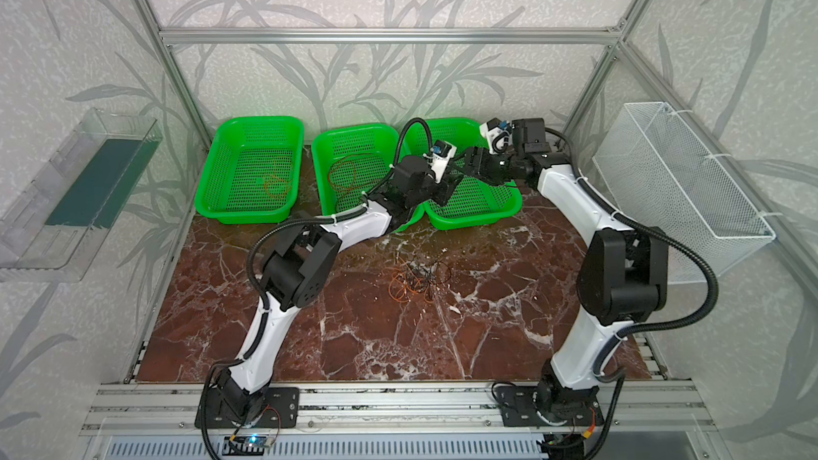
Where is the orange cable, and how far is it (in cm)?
(274, 183), 112.8 cm
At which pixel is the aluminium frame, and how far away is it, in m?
(621, 34), 0.955 m
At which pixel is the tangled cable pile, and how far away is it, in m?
(411, 275), 0.930 m
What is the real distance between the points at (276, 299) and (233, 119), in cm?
76.9
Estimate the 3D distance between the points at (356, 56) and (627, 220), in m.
0.765
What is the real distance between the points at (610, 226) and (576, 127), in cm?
78.3
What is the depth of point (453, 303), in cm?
89.8
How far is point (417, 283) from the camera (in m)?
0.915
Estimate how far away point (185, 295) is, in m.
0.911
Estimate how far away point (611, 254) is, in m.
0.496
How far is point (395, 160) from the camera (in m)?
0.755
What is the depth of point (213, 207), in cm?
103.6
